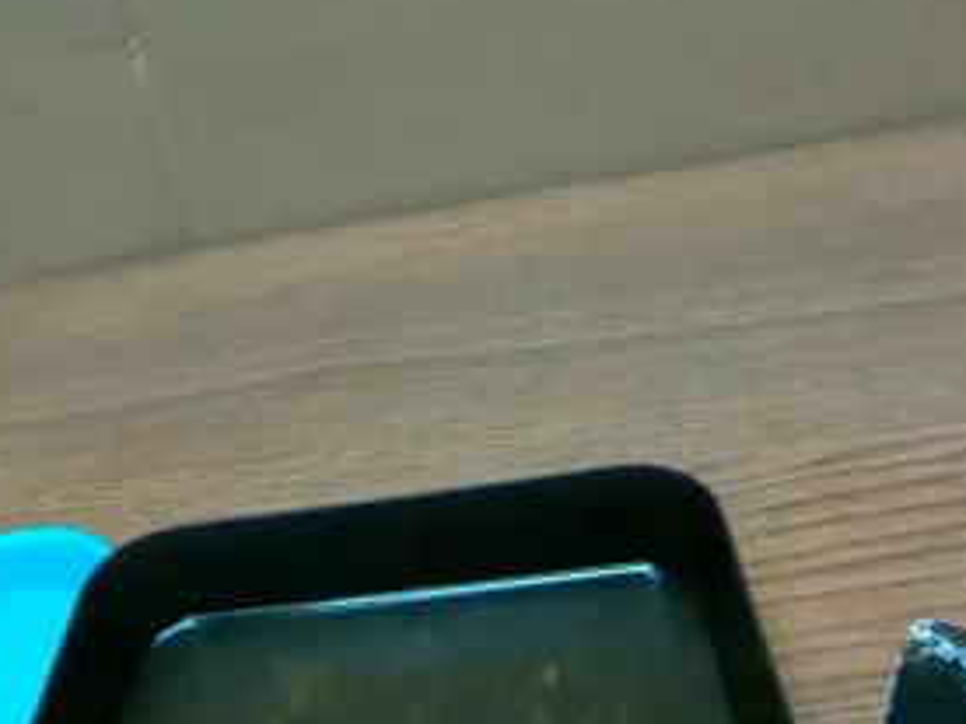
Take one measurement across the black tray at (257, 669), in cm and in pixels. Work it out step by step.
Actual size ≈ 19.0 cm
Edge pixels: (50, 682), (778, 682)
Apparent size = 778 - 50 = 728 px
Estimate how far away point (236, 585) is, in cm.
35.8
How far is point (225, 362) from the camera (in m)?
0.53
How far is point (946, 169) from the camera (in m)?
0.54
